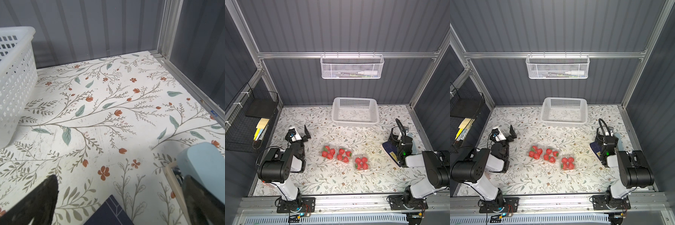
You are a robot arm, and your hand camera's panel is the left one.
| gripper advance to level with the large white perforated basket at [5, 81] | 0.11 m |
| the large white perforated basket at [5, 81] up/down offset (gripper frame) | up: 0.04 m |
| L/R of the large white perforated basket at [5, 81] w.r.t. gripper | left |
